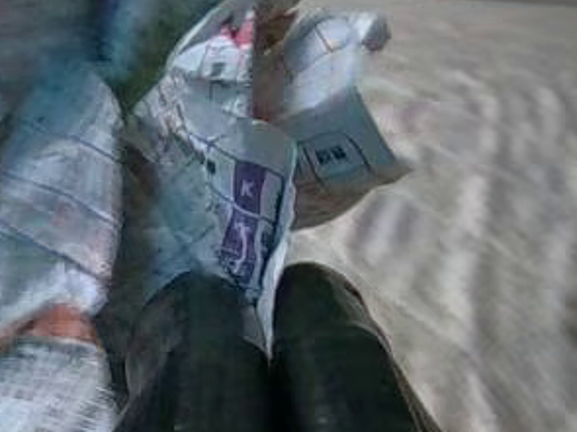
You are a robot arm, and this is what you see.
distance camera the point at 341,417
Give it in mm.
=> Approx. 66 millimetres.
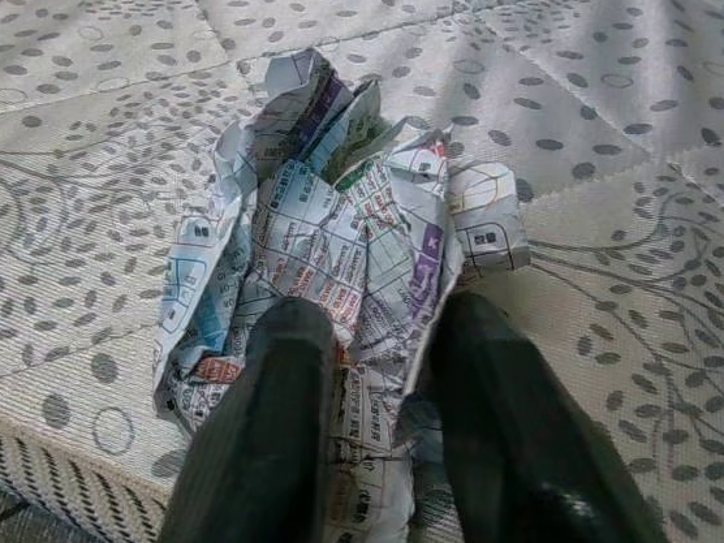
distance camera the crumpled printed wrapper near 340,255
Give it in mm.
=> Approx. 111 millimetres.
